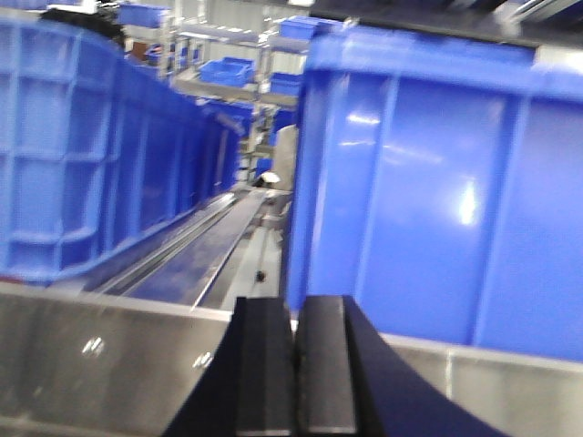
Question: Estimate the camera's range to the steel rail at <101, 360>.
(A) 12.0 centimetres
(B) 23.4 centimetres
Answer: (B)

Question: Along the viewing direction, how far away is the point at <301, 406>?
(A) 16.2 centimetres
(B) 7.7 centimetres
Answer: (B)

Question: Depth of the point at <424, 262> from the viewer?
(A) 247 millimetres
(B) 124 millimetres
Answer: (A)

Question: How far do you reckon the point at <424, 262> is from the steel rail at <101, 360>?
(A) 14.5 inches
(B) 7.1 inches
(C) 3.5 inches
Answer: (B)

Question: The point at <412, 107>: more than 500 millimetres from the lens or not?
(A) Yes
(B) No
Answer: (B)

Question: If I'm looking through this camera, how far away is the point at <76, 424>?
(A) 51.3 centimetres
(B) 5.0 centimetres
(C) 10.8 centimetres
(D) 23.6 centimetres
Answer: (D)

